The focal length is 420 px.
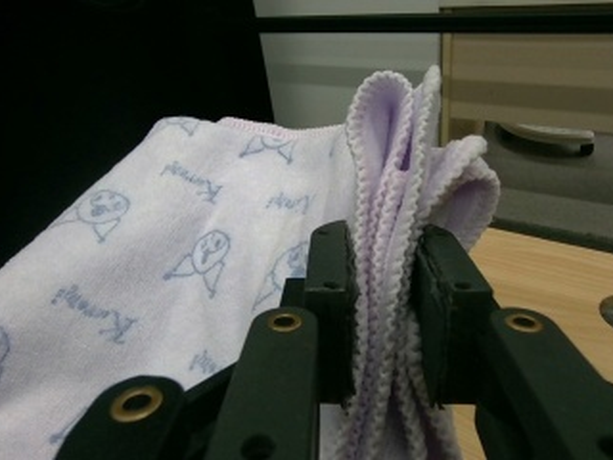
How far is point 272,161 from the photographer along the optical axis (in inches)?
6.76

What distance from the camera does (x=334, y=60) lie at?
1437mm

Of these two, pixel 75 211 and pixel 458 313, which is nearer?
pixel 458 313

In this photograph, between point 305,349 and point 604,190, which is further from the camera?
point 604,190

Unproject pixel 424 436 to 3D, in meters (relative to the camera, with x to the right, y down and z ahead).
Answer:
(0.025, 0.043, 0.085)

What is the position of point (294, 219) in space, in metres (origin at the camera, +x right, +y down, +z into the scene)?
(-0.004, -0.004, 0.142)

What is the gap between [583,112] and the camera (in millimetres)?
1153

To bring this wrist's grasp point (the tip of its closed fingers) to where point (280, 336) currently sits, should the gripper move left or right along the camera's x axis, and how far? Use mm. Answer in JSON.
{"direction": "left", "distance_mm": 23}

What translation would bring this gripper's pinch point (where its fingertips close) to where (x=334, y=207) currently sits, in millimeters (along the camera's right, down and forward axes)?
(-10, -13, 18)

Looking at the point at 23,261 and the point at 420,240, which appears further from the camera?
the point at 23,261

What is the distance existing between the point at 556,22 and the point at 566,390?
1116mm

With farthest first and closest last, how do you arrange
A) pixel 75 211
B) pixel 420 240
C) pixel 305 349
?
1. pixel 75 211
2. pixel 420 240
3. pixel 305 349

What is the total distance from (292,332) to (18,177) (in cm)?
106.7

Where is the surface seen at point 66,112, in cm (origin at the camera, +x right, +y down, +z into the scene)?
(-53.8, -26.5, 98.0)

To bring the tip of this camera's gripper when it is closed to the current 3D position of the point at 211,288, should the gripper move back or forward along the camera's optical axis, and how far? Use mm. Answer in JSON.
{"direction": "forward", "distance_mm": 21}

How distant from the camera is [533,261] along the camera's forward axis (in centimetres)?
42.4

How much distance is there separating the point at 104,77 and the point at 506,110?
1138 millimetres

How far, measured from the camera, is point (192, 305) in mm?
131

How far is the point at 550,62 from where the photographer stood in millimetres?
1129

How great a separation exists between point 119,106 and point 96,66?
10.3 cm

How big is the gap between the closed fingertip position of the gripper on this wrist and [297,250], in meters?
0.026

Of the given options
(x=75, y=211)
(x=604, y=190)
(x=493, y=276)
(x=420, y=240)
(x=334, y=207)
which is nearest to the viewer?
(x=420, y=240)

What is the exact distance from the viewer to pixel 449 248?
0.285 feet

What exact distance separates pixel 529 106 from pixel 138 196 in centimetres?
135.0

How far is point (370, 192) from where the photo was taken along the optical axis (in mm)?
101

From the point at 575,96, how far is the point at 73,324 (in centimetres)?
138.8

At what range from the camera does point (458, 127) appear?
4.966 feet
